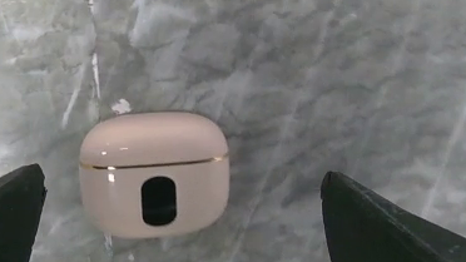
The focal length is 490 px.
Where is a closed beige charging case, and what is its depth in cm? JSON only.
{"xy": [154, 191], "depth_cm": 17.0}
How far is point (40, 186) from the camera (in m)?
0.154
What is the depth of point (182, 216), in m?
0.176
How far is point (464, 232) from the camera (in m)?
0.221
